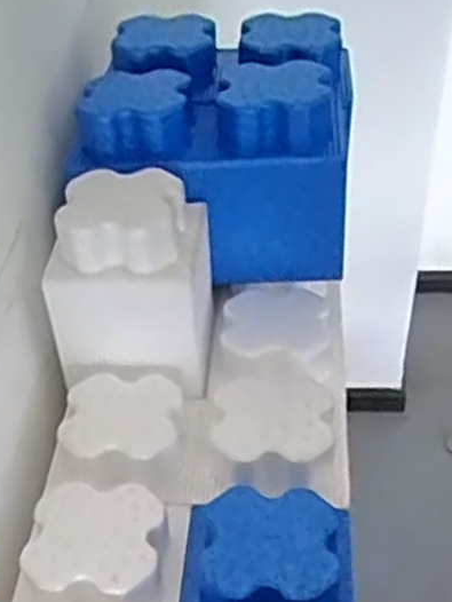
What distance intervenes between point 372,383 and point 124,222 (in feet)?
4.953

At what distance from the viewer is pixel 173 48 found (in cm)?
100.9

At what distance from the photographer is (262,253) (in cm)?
98.1

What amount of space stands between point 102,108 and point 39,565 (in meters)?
0.486

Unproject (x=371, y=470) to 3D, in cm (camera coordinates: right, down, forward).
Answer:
(37.1, 43.1, 209.6)

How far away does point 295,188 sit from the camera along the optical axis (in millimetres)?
932

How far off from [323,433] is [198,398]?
0.160 m

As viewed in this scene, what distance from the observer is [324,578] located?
25.82 inches

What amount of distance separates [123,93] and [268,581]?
553 mm

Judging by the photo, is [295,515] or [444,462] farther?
[444,462]

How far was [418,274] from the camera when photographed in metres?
2.334

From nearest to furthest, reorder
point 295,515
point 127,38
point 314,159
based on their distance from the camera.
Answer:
point 295,515, point 314,159, point 127,38

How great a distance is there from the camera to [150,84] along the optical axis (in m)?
0.977

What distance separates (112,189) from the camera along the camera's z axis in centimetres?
84.2

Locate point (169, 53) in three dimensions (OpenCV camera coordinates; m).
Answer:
(-0.065, -0.274, 1.011)

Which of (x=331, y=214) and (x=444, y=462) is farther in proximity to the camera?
(x=444, y=462)

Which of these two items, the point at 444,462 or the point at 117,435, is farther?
the point at 444,462

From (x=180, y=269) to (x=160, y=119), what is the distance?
0.171 meters

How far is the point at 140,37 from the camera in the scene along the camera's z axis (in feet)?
3.396

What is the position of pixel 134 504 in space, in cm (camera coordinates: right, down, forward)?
(-8.1, 17.9, 72.1)

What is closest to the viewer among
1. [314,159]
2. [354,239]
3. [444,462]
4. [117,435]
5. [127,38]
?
[117,435]

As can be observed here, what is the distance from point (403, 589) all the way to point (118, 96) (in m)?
1.663

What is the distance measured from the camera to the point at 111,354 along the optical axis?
875 millimetres
